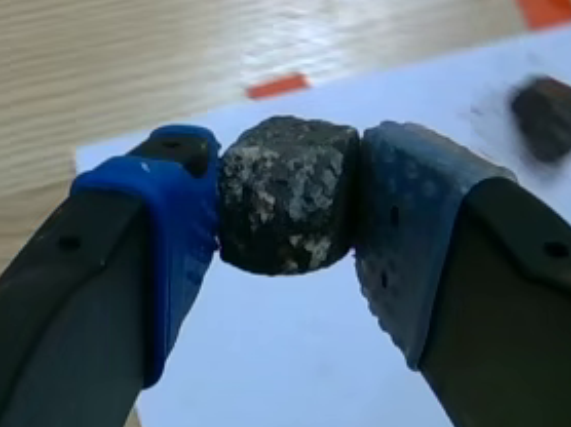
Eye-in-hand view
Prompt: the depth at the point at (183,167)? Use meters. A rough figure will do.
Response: 0.12

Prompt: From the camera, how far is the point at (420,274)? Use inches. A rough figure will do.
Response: 5

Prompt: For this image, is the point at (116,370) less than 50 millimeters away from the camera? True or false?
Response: False.

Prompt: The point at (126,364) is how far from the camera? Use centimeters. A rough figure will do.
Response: 11

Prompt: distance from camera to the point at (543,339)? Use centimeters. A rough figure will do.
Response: 10

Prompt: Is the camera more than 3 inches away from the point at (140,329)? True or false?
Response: True.

